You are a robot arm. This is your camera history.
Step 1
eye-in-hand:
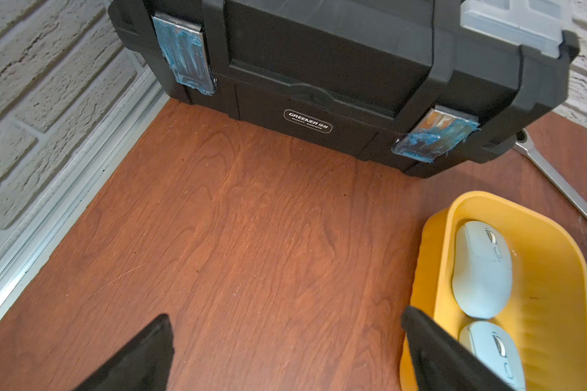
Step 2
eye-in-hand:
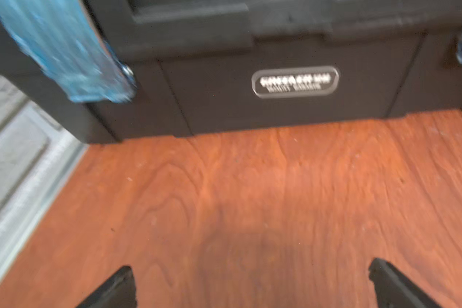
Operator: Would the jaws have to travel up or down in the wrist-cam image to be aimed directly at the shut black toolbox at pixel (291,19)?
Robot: Up.
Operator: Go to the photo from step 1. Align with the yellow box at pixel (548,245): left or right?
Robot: Right, that's it.
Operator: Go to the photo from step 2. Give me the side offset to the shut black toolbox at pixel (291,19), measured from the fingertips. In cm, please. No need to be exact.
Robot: About 2 cm to the right, I think.
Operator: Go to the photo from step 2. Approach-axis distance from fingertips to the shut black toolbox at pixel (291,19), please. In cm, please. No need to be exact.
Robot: 8 cm along the approach axis.
